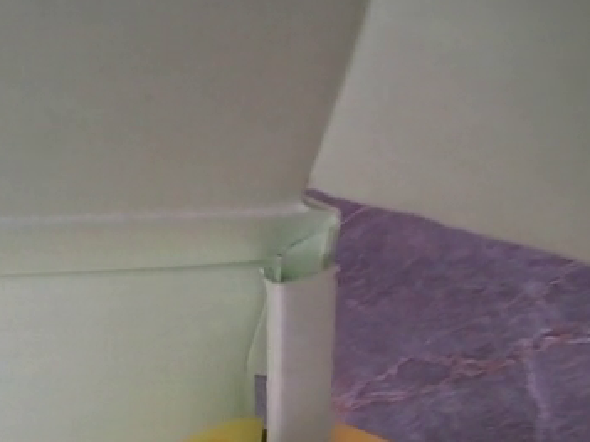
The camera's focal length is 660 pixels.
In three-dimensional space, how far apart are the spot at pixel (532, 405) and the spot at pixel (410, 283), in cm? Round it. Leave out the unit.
5
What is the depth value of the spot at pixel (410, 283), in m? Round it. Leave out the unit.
0.21
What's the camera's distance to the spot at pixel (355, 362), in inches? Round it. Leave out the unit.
8
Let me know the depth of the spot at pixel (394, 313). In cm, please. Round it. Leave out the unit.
21
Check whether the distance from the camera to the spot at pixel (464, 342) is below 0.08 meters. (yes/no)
no
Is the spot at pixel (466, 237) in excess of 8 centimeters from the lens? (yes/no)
yes
